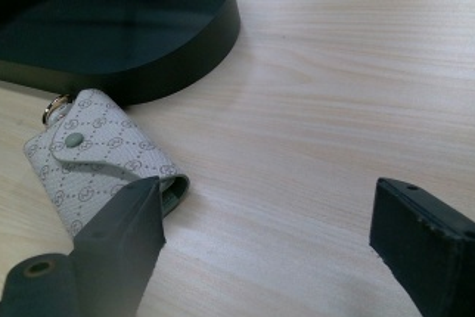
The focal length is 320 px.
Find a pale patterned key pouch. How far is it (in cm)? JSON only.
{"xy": [92, 154], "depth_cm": 17.3}
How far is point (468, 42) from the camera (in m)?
0.197
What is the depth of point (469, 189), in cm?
14.9
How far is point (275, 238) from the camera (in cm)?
15.6
